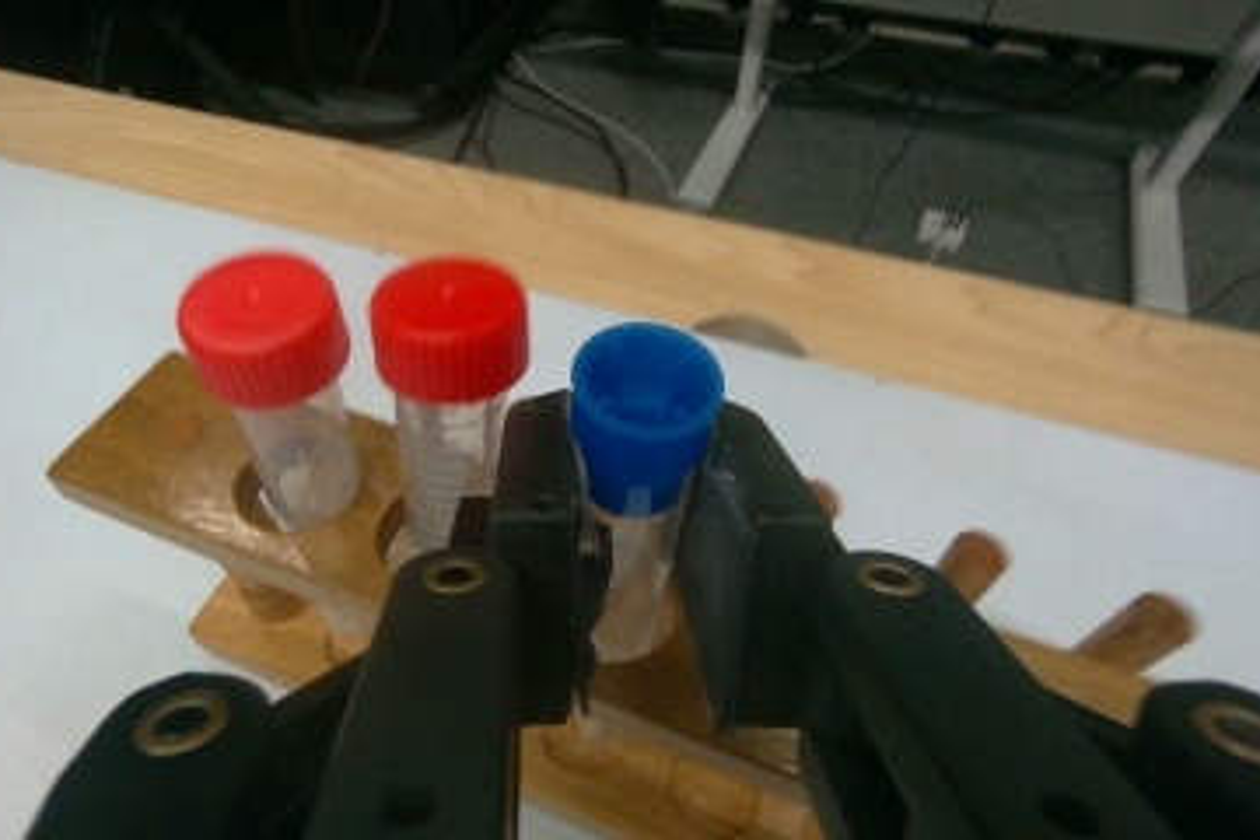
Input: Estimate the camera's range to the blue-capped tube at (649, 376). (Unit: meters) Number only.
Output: 0.085
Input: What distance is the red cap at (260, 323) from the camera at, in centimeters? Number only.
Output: 9.7
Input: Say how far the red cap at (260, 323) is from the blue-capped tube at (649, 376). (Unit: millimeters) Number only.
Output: 50
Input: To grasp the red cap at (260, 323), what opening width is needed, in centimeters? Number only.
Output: 1.9
